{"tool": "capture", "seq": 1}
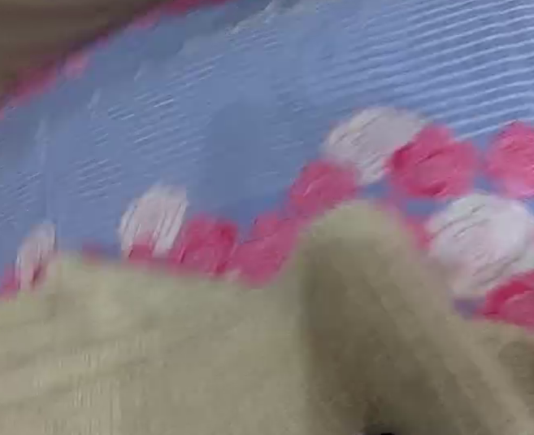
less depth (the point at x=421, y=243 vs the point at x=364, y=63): The point at x=421, y=243
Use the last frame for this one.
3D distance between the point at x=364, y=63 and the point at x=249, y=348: 140 millimeters
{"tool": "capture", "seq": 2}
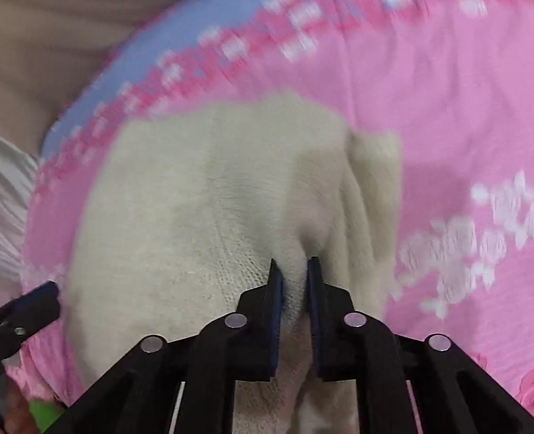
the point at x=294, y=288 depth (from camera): 103 millimeters
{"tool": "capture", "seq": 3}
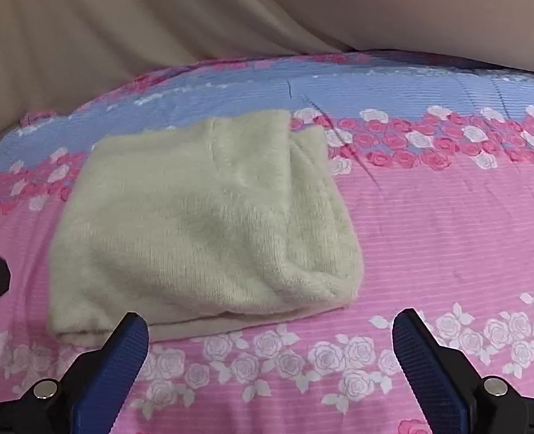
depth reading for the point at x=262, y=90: 502 millimeters
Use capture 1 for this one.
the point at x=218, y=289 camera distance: 173 millimeters
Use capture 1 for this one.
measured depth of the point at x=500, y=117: 173 millimeters
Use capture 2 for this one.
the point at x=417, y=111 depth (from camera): 170 millimeters
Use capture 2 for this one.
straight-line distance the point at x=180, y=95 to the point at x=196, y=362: 326 millimeters
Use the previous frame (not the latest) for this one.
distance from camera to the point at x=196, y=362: 62 millimeters
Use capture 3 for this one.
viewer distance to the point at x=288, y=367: 229 millimeters
